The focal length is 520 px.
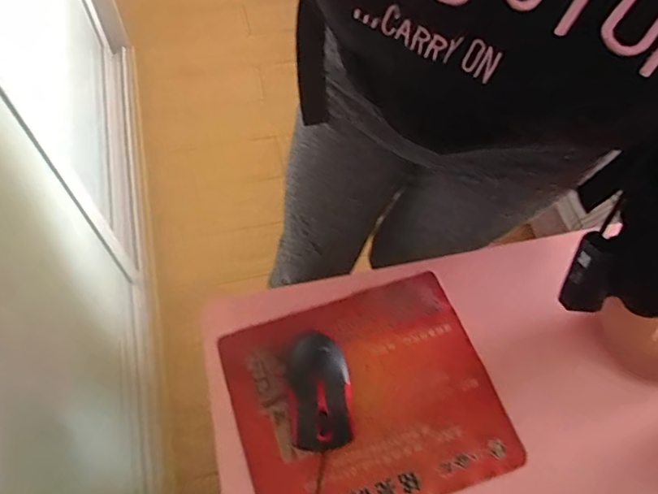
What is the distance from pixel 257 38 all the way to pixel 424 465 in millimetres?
1460

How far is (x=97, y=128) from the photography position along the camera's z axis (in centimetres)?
125.1

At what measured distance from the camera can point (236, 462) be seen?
17.87 inches

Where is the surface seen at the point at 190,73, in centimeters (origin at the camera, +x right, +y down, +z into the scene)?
(-40.9, -51.2, 154.4)

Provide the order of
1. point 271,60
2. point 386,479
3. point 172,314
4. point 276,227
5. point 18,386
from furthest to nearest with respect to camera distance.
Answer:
point 271,60 > point 276,227 > point 172,314 > point 18,386 > point 386,479

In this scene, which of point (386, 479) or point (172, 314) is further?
point (172, 314)

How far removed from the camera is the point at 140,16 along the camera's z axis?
5.383ft

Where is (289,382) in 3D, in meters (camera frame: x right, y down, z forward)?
(-0.036, 0.122, 0.474)

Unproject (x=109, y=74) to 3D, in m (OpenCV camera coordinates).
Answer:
(-0.562, -0.442, 1.339)

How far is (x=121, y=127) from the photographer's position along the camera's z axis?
1.320 meters

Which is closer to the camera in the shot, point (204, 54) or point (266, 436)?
point (266, 436)

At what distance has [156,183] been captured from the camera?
133.9cm

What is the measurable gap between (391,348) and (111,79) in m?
1.164

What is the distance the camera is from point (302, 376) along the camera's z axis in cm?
47.2

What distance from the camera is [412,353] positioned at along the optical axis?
0.510 metres

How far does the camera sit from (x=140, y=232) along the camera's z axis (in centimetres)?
123.0

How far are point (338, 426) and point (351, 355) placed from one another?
72mm

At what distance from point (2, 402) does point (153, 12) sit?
149.9 centimetres

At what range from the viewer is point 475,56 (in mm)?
294

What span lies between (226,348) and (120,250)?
2.466ft

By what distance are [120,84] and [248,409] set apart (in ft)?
3.819

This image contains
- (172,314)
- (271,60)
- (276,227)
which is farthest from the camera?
(271,60)

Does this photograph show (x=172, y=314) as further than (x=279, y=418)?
Yes
